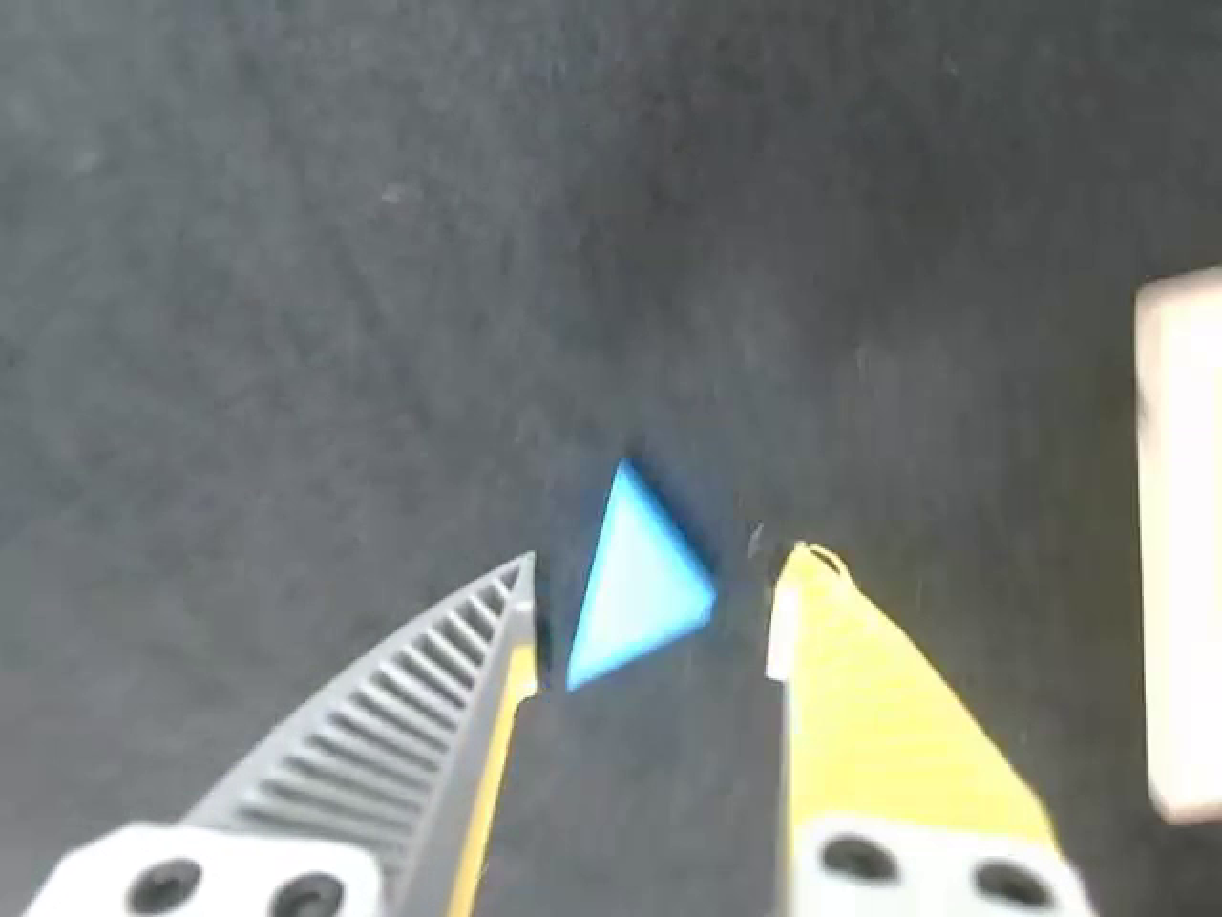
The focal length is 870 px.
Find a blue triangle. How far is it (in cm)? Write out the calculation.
Position in the image: (652, 593)
Opposite edges: (590, 573), (710, 603)
Size in the image = √((710 - 590)² + (603 - 573)²) = 124 px
Physical size ≈ 2.4 cm
Distance = focal length × physical size / size in the image = 870 × 2.4 / 124 = 16.8 cm
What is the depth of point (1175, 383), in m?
0.148
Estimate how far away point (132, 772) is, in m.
0.189
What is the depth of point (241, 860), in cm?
7.1
